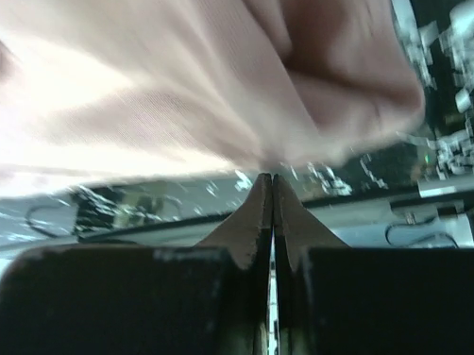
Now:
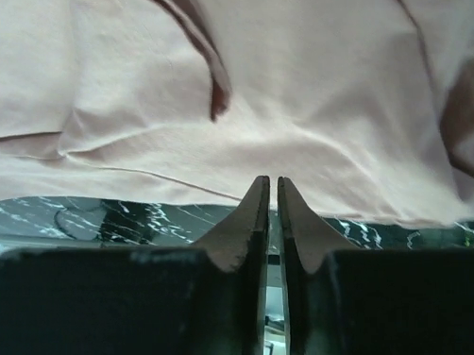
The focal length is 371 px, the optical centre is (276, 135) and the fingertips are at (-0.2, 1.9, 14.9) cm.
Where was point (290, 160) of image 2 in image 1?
[136, 119]
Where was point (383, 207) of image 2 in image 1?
[263, 150]
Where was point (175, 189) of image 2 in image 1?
[36, 177]
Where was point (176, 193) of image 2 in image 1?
[39, 181]
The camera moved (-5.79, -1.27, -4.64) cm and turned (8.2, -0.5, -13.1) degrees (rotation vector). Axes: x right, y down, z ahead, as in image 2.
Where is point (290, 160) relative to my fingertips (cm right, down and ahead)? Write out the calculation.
Same point in image 1: (136, 119)
Lens distortion: small
With the camera's turn undone = (136, 119) rotated by (-8.2, 0.5, 13.1) degrees = (141, 141)
Parallax in x = 141 − 290 = -149 px
Pixels from centre = 141 − 276 = -135 px
Depth = (focal length × move right − pixels from centre × move ahead) / parallax = (371 × (-5.79) − (-135) × (-4.64)) / (-149) = (-2148.09 − 626.4) / (-149) = -2774.49 / (-149) = 18.6 cm
Right of the camera = (x − centre x) × depth / focal length = (290 − 276) × 18.6 / 371 = 0.7 cm
Down from the camera = (y − centre y) × depth / focal length = (160 − 135) × 18.6 / 371 = 1.3 cm
Offset = (right, down, depth) − fingertips = (0.7, 1.3, 18.6) − (-0.2, 1.9, 14.9) = (0.9, -0.6, 3.7) cm
Would the fingertips close on that exact spot? no
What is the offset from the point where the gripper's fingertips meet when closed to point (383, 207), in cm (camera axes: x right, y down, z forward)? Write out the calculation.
Same point in image 1: (263, 150)
Lens distortion: small
With the camera's turn undone = (263, 150) rotated by (-8.2, 0.5, 13.1) degrees = (257, 200)
Parallax in x = 257 − 383 = -126 px
Pixels from centre = 257 − 276 = -19 px
Depth = (focal length × move right − pixels from centre × move ahead) / parallax = (371 × (-5.79) − (-19) × (-4.64)) / (-126) = (-2148.09 − 88.16) / (-126) = -2236.25 / (-126) = 17.7 cm
Right of the camera = (x − centre x) × depth / focal length = (383 − 276) × 17.7 / 371 = 5.1 cm
Down from the camera = (y − centre y) × depth / focal length = (207 − 135) × 17.7 / 371 = 3.4 cm
Offset = (right, down, depth) − fingertips = (5.1, 3.4, 17.7) − (-0.2, 1.9, 14.9) = (5.3, 1.5, 2.8) cm
Would the fingertips close on that exact spot? no
